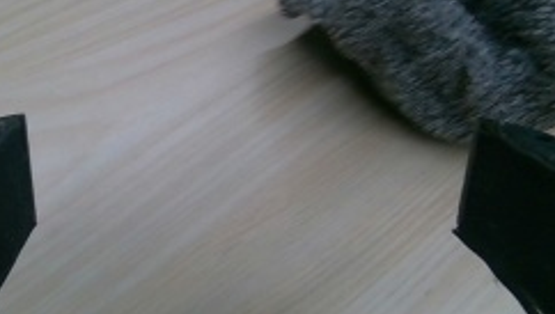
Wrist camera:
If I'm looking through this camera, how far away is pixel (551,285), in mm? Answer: 83
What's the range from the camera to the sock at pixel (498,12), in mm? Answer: 166
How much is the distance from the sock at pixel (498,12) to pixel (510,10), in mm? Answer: 3
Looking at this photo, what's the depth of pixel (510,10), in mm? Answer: 165
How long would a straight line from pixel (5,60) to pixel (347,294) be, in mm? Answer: 142
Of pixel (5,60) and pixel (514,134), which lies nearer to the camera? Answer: pixel (514,134)
